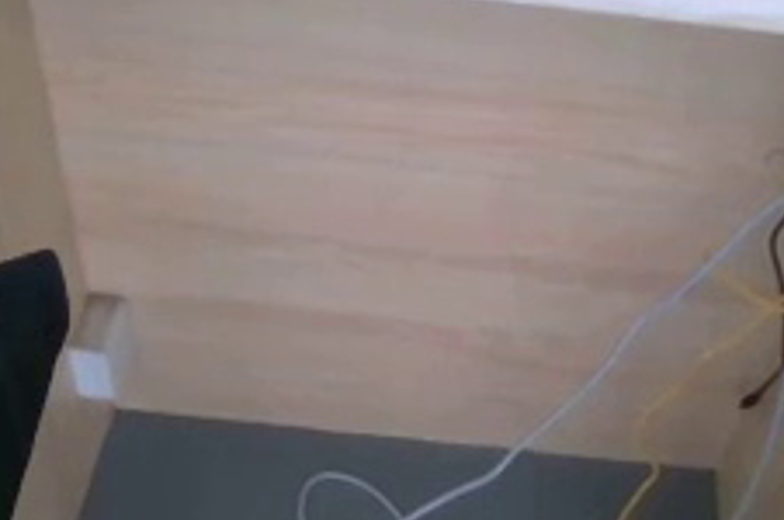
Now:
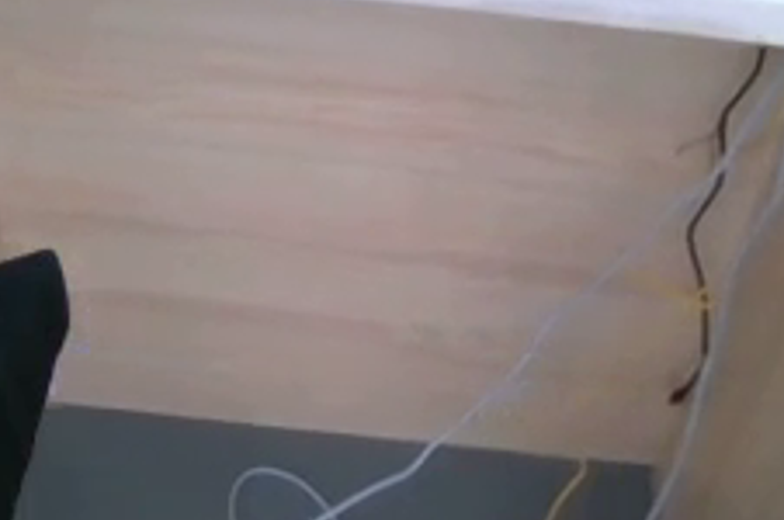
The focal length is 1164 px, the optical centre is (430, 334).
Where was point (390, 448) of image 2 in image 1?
[462, 454]
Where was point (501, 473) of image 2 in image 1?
[569, 477]
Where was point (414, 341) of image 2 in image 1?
[488, 346]
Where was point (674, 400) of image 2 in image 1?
[745, 404]
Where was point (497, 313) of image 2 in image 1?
[573, 319]
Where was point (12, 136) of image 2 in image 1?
[99, 144]
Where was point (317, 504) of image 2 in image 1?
[387, 509]
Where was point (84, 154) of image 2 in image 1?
[171, 161]
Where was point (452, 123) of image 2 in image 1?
[541, 130]
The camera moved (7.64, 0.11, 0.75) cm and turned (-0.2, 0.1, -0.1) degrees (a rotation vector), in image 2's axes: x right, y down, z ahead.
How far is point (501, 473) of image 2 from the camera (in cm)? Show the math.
In image 1: (569, 477)
Lens distortion: small
Corrected for the turn = (569, 477) rotated by (0.2, -0.1, 0.1) degrees = (567, 473)
Disparity in x = 567 - 501 = 66 px
Pixels from centre = 567 - 430 = 137 px
Depth = (focal length × move right - pixels from centre × move ahead) / disparity = (1164 × 7.64 - 137 × 0.75) / 66 = (8892.96 - 102.75) / 66 = 8790.21 / 66 = 133.2 cm
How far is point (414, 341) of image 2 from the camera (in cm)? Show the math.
In image 1: (488, 346)
Lens distortion: small
Corrected for the turn = (488, 346) rotated by (0.2, -0.1, 0.1) degrees = (486, 342)
Disparity in x = 486 - 414 = 72 px
Pixels from centre = 486 - 430 = 56 px
Depth = (focal length × move right - pixels from centre × move ahead) / disparity = (1164 × 7.64 - 56 × 0.75) / 72 = (8892.96 - 42) / 72 = 8850.96 / 72 = 122.9 cm
